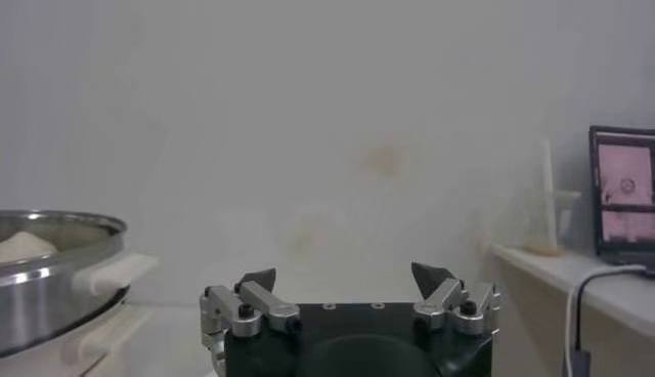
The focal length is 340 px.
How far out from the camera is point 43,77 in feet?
2.091

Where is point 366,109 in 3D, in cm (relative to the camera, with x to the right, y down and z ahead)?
(7.4, -17.1, 67.5)

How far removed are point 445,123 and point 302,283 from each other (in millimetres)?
440

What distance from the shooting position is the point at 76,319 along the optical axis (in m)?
0.311

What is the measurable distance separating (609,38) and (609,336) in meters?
0.626

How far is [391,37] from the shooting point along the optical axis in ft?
2.184

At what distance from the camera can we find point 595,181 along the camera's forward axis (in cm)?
65.8

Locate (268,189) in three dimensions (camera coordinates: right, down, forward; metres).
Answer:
(-0.123, -0.012, 0.677)

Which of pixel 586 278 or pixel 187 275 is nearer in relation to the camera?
pixel 586 278

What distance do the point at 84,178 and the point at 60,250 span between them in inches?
9.47

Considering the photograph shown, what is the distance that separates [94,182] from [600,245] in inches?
39.06

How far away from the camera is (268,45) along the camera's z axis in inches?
25.72

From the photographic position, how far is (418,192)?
69.6 cm

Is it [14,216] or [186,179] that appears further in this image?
[186,179]

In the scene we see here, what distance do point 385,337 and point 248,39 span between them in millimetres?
651

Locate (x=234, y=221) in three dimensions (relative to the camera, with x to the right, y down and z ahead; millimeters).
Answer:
(-192, 54, 679)

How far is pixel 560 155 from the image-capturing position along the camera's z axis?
0.711 meters

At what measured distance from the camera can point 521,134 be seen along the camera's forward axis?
0.701 m

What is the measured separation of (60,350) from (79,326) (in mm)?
22

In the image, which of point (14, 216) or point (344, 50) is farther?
point (344, 50)

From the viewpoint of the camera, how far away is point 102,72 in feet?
2.107
